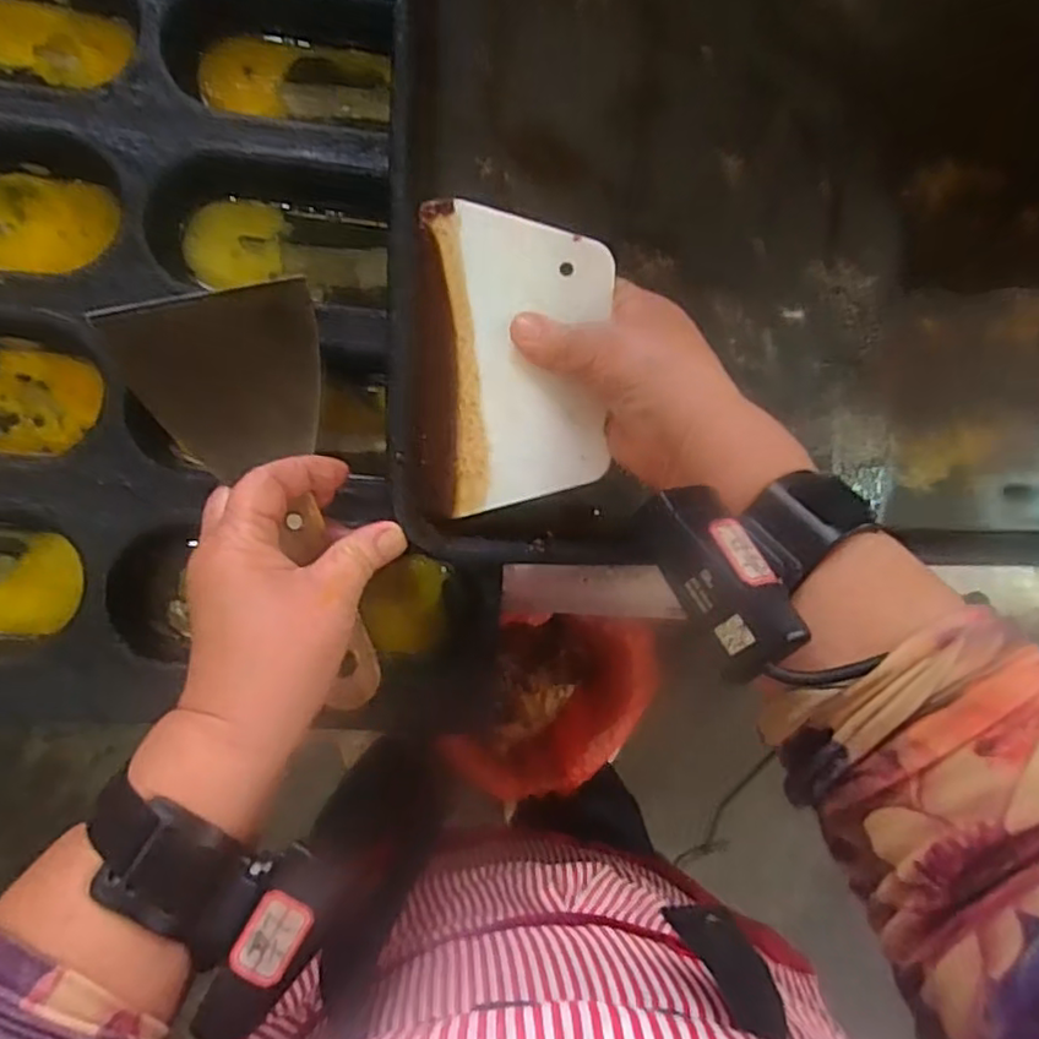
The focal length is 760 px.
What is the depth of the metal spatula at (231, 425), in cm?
34.4
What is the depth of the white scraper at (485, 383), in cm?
37.1
